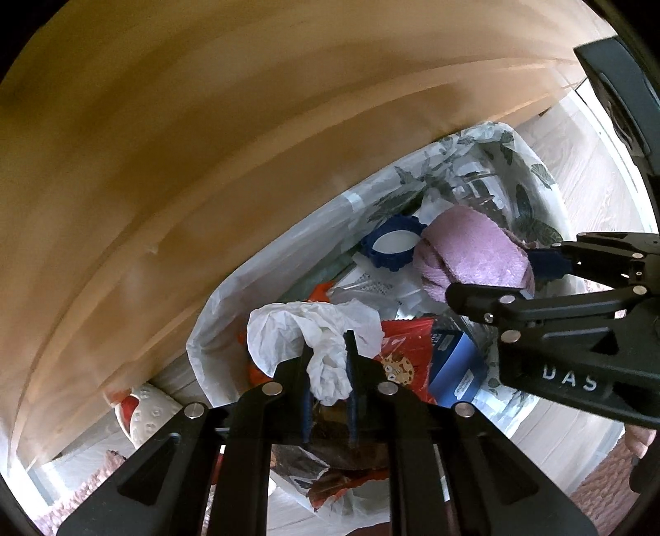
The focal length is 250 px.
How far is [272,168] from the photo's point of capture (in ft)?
0.222

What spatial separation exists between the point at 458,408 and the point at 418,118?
111mm

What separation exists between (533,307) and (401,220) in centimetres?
13.8

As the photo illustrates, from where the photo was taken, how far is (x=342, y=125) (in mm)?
67

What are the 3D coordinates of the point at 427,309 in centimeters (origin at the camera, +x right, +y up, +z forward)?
(7.8, -2.5, 18.4)

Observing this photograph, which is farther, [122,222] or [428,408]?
[428,408]

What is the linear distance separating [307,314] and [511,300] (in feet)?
0.295

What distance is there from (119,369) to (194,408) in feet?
0.397

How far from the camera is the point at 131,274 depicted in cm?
6.1

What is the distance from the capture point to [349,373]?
3.45 inches

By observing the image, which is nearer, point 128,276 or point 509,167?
point 128,276

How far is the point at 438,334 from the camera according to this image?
184 millimetres

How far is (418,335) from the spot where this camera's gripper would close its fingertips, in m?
0.056

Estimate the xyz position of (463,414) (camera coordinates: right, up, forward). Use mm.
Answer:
(42, -42, 62)

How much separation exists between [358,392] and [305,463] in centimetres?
4.1

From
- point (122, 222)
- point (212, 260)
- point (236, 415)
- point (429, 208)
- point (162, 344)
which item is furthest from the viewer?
point (429, 208)

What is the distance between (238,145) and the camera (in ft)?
0.165

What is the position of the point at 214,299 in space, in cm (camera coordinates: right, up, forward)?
(-5.3, -1.1, 11.3)

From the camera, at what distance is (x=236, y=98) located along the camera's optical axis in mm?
38

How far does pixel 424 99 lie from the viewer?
2.95 inches

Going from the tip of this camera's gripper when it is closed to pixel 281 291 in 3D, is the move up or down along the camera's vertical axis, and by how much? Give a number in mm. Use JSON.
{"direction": "up", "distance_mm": 26}

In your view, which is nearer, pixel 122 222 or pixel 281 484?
pixel 122 222

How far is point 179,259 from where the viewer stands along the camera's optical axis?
0.248 feet

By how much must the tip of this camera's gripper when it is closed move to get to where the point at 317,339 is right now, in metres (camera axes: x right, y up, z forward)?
(-0.003, 0.009, -0.027)

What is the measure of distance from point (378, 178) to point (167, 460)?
0.145 m

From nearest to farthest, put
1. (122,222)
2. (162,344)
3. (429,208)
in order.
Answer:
1. (122,222)
2. (162,344)
3. (429,208)

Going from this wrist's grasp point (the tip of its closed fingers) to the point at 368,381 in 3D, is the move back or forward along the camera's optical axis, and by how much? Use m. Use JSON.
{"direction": "back", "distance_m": 0.047}
